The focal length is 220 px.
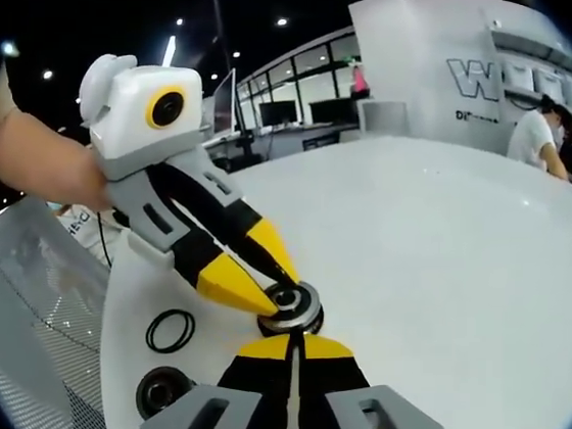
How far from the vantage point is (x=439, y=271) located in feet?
0.471

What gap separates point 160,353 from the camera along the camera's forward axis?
0.372 feet

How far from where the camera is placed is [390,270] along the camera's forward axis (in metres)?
0.160

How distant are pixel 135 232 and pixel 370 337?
0.489ft

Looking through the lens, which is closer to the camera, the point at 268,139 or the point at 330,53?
the point at 268,139

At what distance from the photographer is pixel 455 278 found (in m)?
0.131

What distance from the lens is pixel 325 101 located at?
9.365 ft

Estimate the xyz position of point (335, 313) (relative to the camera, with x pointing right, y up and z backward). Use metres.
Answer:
(0.033, -0.067, -0.133)

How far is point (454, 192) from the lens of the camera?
0.916 ft

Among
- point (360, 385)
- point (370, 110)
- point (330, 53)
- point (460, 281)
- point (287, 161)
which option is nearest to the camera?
point (360, 385)

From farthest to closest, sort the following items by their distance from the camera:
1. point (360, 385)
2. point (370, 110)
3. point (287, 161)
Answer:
point (370, 110), point (287, 161), point (360, 385)

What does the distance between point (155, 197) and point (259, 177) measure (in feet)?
1.373

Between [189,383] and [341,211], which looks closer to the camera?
[189,383]

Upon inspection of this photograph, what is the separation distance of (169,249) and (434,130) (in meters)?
2.551

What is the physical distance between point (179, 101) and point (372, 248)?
7.63 inches

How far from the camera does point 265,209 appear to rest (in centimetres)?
32.0

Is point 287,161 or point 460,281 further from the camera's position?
point 287,161

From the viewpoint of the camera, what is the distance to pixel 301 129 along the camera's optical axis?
6.312ft

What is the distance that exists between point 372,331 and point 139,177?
167mm

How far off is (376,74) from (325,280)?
2.609 meters

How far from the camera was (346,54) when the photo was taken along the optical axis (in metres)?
2.551

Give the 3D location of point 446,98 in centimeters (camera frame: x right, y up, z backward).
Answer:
(165.8, 125.8, -155.4)

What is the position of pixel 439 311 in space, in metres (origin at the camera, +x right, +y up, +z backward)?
(0.106, -0.065, -0.110)
